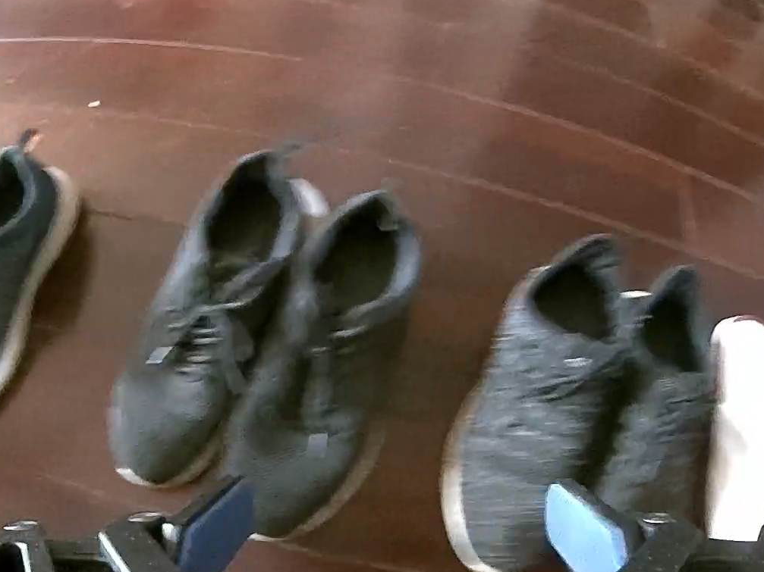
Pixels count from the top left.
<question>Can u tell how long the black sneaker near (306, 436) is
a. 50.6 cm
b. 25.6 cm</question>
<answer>b</answer>
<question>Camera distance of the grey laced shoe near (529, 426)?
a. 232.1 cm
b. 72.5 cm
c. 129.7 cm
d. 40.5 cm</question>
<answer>d</answer>
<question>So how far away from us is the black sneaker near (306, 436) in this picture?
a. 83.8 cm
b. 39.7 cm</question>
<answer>b</answer>
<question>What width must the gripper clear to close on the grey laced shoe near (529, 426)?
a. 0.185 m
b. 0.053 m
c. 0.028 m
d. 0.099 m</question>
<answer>d</answer>
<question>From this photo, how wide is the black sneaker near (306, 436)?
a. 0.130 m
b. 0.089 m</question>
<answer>b</answer>
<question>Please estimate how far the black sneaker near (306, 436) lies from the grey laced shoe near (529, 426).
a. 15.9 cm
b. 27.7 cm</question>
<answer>a</answer>
